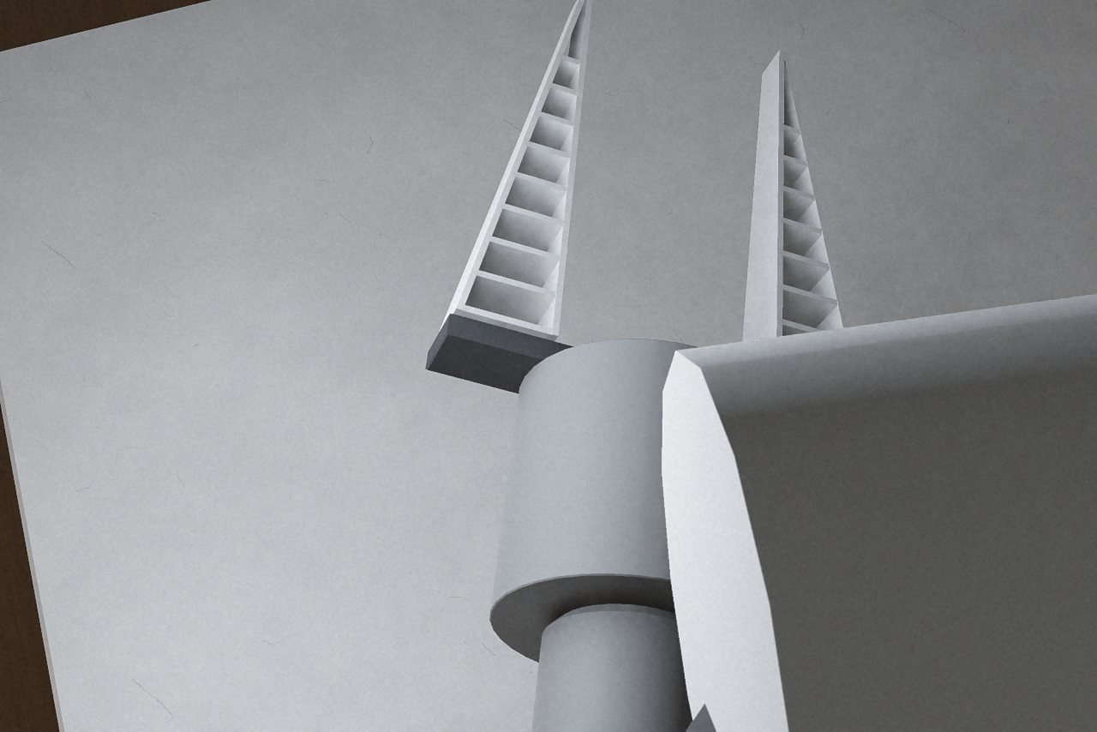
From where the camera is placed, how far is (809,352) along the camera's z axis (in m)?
0.220

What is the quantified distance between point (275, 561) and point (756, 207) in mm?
220

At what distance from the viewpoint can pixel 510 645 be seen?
39.2cm

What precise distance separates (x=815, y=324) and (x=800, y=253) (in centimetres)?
2.3

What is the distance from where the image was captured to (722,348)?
23.5cm

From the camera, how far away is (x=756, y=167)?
46.8cm

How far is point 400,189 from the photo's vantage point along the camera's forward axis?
0.653m

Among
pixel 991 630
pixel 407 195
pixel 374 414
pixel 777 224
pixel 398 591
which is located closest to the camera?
pixel 991 630

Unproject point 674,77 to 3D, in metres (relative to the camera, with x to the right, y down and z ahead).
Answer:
(0.053, -0.122, 0.682)

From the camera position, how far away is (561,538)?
35.9 centimetres

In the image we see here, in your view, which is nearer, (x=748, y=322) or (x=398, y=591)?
(x=748, y=322)

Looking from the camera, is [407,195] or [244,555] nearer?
[244,555]

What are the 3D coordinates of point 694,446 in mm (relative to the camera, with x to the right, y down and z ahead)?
(21, 12, 233)

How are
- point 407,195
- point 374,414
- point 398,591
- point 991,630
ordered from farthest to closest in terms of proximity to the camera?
point 407,195
point 374,414
point 398,591
point 991,630

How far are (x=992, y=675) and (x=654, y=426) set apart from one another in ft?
0.589

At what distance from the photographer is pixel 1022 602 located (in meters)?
0.193

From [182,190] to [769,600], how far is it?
0.503m

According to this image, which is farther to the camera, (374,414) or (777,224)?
(374,414)

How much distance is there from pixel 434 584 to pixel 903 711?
1.253 feet

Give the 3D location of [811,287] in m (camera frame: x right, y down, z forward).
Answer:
(0.072, -0.022, 0.446)

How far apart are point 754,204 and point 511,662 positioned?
0.604ft

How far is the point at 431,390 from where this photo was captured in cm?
60.4

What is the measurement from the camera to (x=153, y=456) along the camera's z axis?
0.590 m
